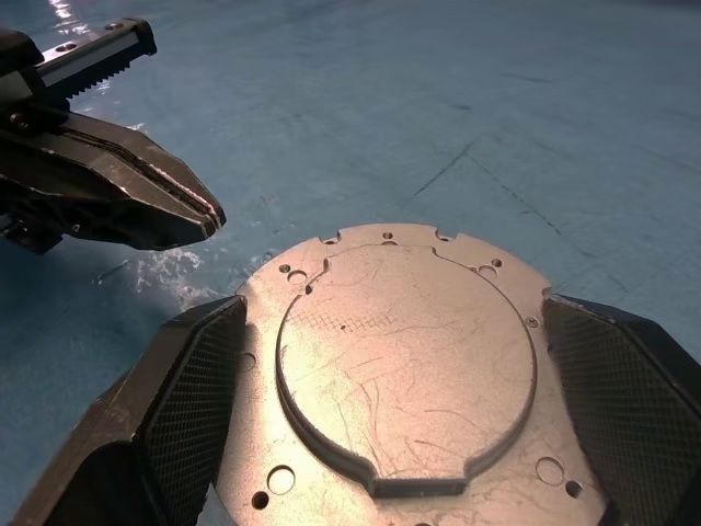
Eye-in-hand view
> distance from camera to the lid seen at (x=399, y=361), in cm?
Maybe 9.1 cm.
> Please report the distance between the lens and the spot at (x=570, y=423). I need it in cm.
Estimated at 8.5 cm.
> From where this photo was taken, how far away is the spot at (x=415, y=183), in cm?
Roughly 21.4 cm.
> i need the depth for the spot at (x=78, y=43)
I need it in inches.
I'd estimate 5.5 in.
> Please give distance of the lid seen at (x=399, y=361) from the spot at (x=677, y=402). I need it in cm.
My estimate is 4.7 cm.
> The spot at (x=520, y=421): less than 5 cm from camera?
No.
